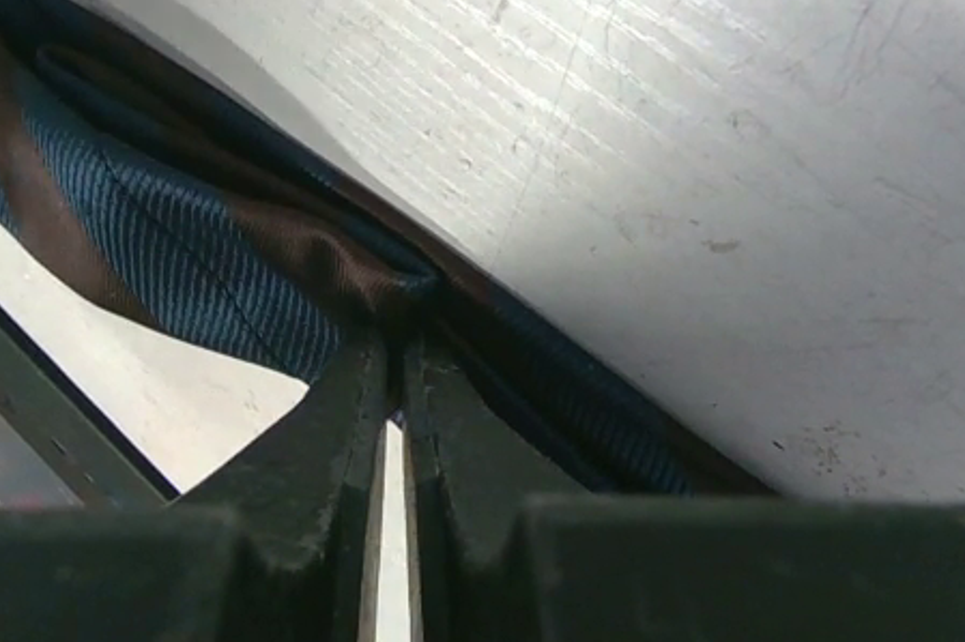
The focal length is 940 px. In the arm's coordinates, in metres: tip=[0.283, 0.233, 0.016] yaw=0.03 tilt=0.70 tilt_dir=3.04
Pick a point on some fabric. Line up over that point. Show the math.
Fabric: pixel (196, 224)
Spot straight below the gripper: (421, 325)
Offset right in the picture ≈ -0.029 m
Offset up in the picture ≈ 0.018 m
Picture right, in the arm's axes = (cos(yaw), sin(yaw)) = (cos(0.03), sin(0.03)) = (1.000, 0.030)
Picture up, in the arm's axes = (-sin(yaw), cos(yaw)) = (-0.030, 1.000)
Move = offset right × picture right + offset up × picture up = -0.029 × (1.000, 0.030) + 0.018 × (-0.030, 1.000) = (-0.030, 0.017) m
New position = tip + move = (0.283, 0.233) + (-0.030, 0.017) = (0.253, 0.250) m
Distance to move = √((-0.030)² + 0.017²) = 0.034 m
Lined up before the move (within 0.02 m)? 0.034 ≥ 0.02, so no
